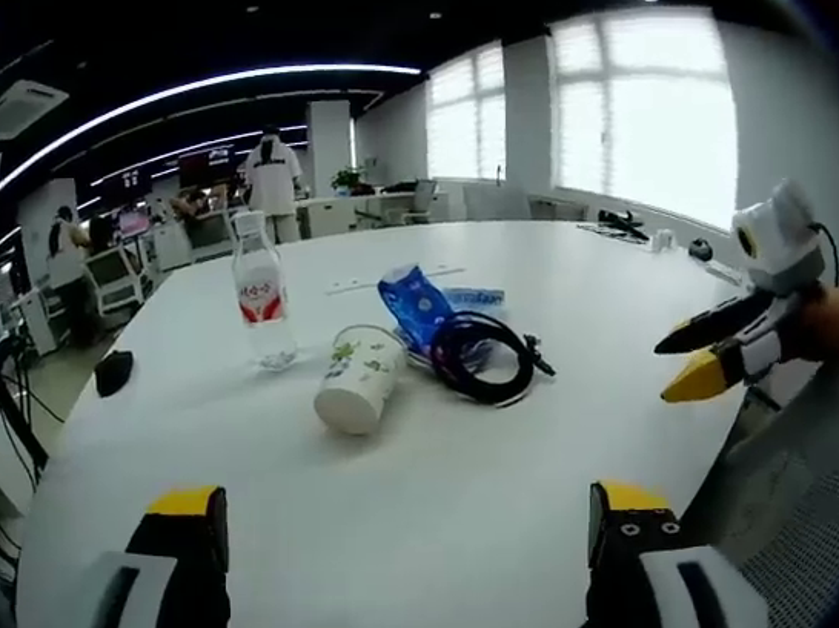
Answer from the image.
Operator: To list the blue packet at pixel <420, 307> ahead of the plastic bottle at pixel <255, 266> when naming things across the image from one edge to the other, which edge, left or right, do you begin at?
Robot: Right
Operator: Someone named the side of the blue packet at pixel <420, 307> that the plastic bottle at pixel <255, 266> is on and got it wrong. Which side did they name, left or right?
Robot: Right
